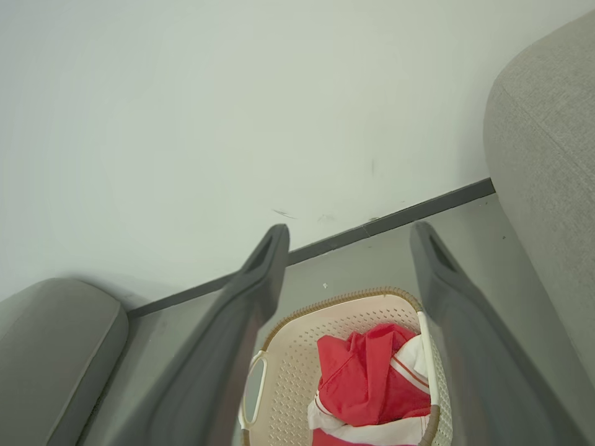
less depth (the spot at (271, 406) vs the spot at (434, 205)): spot at (271, 406)
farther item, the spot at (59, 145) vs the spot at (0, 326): spot at (0, 326)
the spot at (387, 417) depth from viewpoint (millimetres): 407
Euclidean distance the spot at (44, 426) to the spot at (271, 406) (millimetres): 655
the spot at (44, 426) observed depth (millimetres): 776
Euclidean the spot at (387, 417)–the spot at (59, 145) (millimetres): 833
